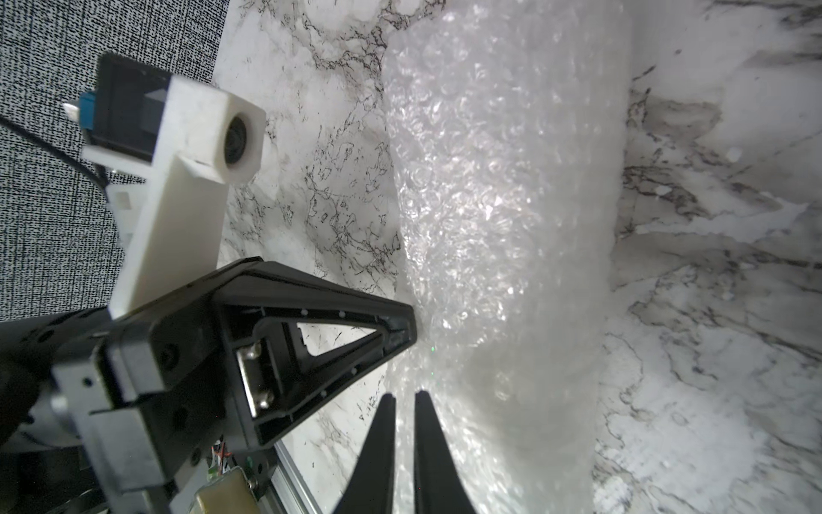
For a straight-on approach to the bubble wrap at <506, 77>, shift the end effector 0.03 m right and 0.09 m up.
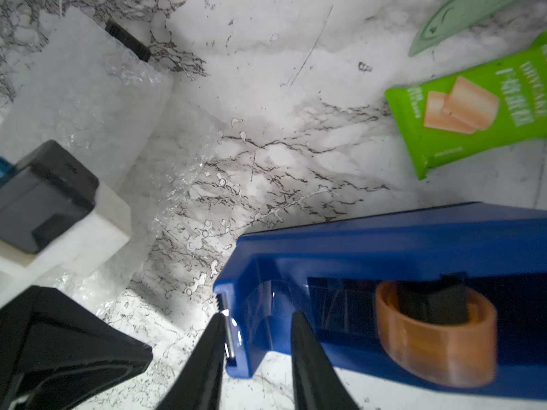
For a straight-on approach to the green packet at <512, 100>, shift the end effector 0.13 m right and 0.08 m up.
